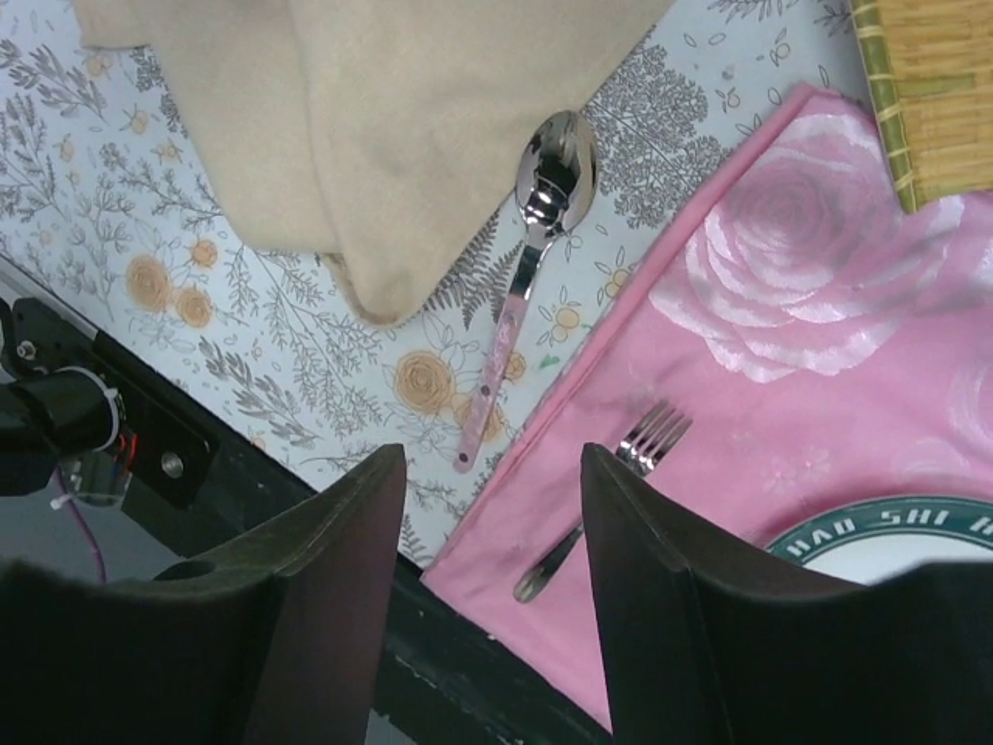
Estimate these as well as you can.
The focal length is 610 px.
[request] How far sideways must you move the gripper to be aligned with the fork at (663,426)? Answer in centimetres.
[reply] 9.0 cm to the right
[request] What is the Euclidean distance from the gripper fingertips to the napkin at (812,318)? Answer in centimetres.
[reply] 22.1 cm
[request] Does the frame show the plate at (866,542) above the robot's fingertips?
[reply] no
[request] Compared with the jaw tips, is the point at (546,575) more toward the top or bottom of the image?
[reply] bottom
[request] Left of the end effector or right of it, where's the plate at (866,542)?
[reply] right
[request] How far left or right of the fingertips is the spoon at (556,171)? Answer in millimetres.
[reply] 29 mm to the right
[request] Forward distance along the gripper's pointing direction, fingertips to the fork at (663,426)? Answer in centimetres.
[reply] 11.1 cm
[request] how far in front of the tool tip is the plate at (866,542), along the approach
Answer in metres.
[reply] 0.054 m
